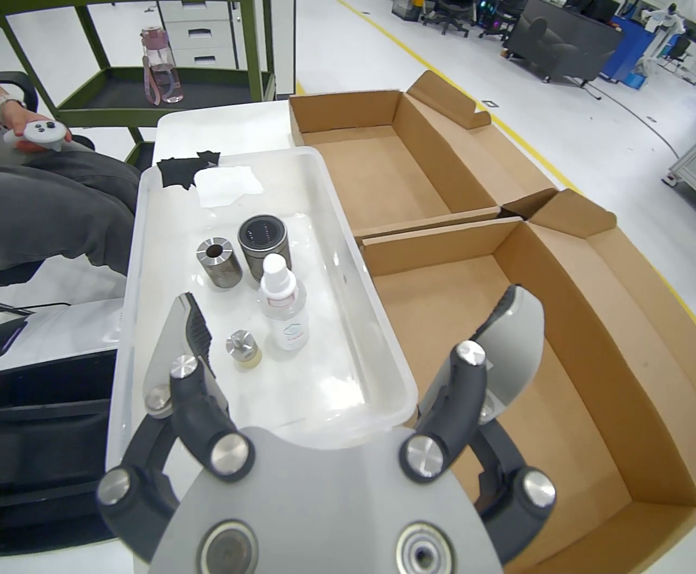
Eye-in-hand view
[request] If a curtain were drawn across the photo starting from the right edge, would the grey metal cylinder at 216,256 be hidden before the centre is?
[reply] no
[request] Suppose we store range-from-camera for the grey metal cylinder at 216,256 and the white-capped bottle at 284,295. Which gets the maximum of the two ranges, the grey metal cylinder at 216,256 or the white-capped bottle at 284,295?
[reply] the grey metal cylinder
[request] A rangefinder aimed at the white-capped bottle at 284,295 accidentally measured the grey metal cylinder at 216,256 instead. Is the resulting reading for the white-capped bottle at 284,295 too low or too high?
[reply] too high
